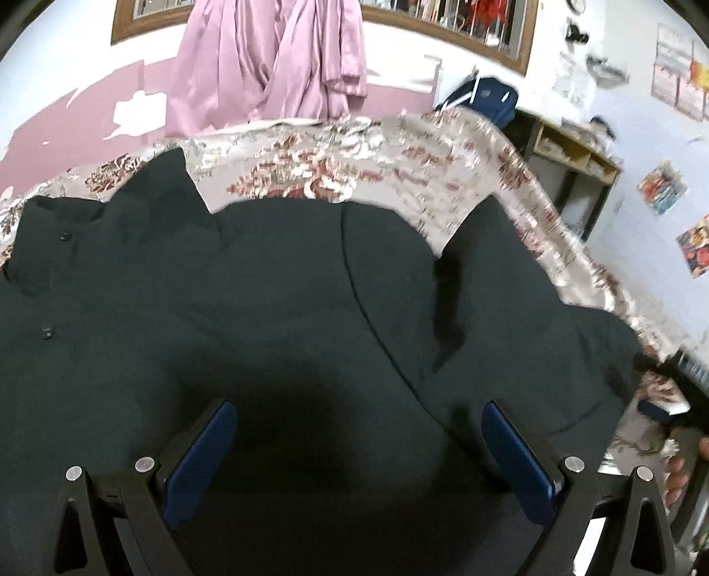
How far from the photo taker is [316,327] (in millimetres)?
144

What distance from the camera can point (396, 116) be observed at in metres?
0.997

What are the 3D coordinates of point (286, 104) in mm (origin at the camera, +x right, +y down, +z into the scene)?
(-229, -632, 848)

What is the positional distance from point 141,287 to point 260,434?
12.3 centimetres

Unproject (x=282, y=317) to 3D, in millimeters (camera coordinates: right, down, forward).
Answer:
(-36, 15, 146)

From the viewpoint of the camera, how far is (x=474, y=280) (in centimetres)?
16.9

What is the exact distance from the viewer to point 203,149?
1.977 feet

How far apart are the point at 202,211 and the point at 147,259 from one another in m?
0.063

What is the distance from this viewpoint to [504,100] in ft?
2.810

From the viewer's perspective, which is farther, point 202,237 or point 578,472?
point 202,237

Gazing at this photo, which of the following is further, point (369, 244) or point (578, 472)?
point (369, 244)

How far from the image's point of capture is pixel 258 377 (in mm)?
123

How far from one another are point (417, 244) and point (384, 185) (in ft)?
0.640

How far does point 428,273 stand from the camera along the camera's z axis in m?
0.182

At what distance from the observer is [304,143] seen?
2.199 feet

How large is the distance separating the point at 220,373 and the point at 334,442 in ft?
0.199

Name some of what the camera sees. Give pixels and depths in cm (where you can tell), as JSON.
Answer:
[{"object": "pink curtain", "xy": [268, 56]}, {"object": "black shirt", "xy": [278, 320], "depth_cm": 14.5}]

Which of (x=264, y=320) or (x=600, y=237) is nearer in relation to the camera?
(x=264, y=320)
